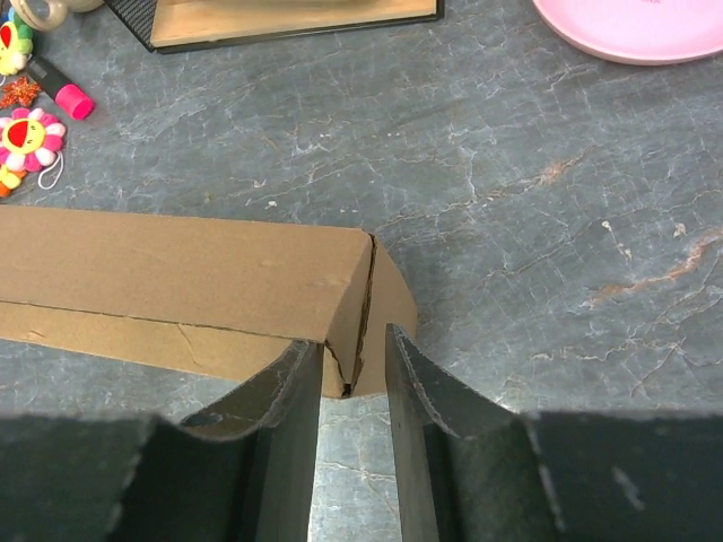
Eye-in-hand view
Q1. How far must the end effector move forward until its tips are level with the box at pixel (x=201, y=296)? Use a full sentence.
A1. For the fingertips to be even with the box at pixel (x=201, y=296), the arm must advance 0.8 inches.

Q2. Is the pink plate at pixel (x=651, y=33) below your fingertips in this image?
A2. No.

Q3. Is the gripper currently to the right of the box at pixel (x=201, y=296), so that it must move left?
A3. Yes.

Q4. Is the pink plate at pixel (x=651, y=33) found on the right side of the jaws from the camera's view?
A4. Yes.

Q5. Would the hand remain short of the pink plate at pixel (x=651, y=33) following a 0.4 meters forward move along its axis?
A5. No.

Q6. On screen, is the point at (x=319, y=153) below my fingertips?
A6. No.

